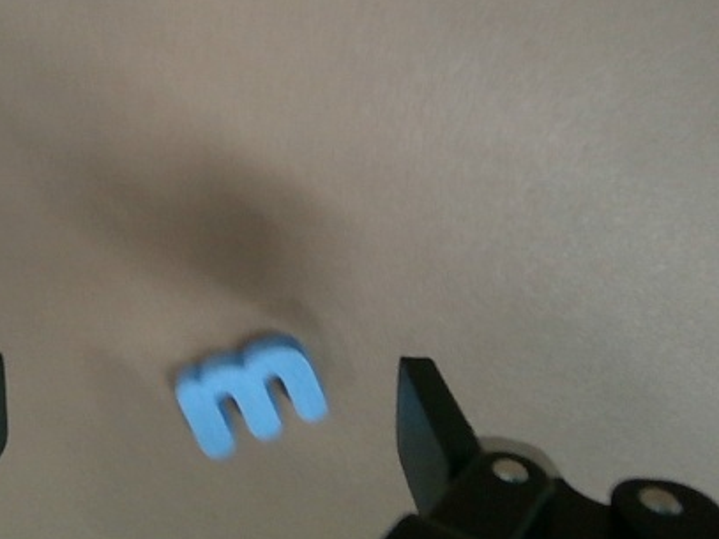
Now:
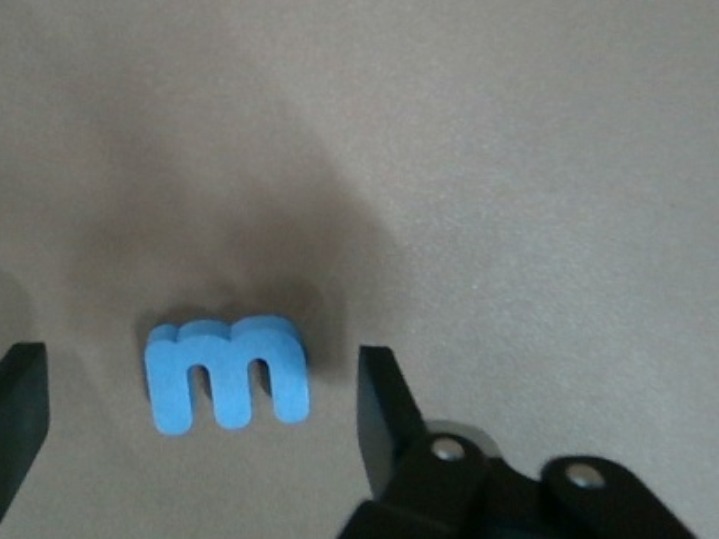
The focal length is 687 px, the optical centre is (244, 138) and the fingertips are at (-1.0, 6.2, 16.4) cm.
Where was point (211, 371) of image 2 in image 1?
[235, 396]
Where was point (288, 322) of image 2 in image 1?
[288, 336]
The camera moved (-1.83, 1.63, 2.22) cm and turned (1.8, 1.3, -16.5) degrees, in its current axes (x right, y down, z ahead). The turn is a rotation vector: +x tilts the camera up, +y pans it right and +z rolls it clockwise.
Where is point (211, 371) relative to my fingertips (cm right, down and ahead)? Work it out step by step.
Match in image 1: (235, 396)
Lens distortion: small
With the camera's turn undone = (235, 396) rotated by (-1.8, -1.3, 16.5) degrees = (142, 405)
Shift in x = 142 - 211 = -69 px
Pixels from centre = 142 - 244 = -102 px
Depth = (focal length · move right - pixels from centre · move ahead) / shift = (687 · (-1.83) - (-102) · 2.22) / (-69) = (-1257.21 - (-226.44)) / (-69) = -1030.77 / (-69) = 14.9 cm
Right of the camera = (x - centre x) · depth / focal length = (211 - 244) · 14.9 / 687 = -0.7 cm
Down from the camera = (y - centre y) · depth / focal length = (371 - 138) · 14.9 / 687 = 5.1 cm
Offset = (right, down, depth) - fingertips = (-0.7, 5.1, 14.9) - (-1.0, 6.2, 16.4) = (0.3, -1.1, -1.5) cm
Is that point where the fingertips would close? maybe
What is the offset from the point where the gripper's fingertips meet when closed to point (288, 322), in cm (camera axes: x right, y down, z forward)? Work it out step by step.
Match in image 1: (288, 336)
Lens distortion: small
With the camera's turn undone = (288, 336) rotated by (-1.8, -1.3, 16.5) degrees = (211, 361)
Shift in x = 211 - 288 = -77 px
Pixels from centre = 211 - 244 = -33 px
Depth = (focal length · move right - pixels from centre · move ahead) / shift = (687 · (-1.83) - (-33) · 2.22) / (-77) = (-1257.21 - (-73.26)) / (-77) = -1183.95 / (-77) = 15.4 cm
Right of the camera = (x - centre x) · depth / focal length = (288 - 244) · 15.4 / 687 = 1.0 cm
Down from the camera = (y - centre y) · depth / focal length = (322 - 138) · 15.4 / 687 = 4.1 cm
Offset = (right, down, depth) - fingertips = (1.0, 4.1, 15.4) - (-1.0, 6.2, 16.4) = (2.0, -2.1, -1.0) cm
Is that point where the fingertips would close? no
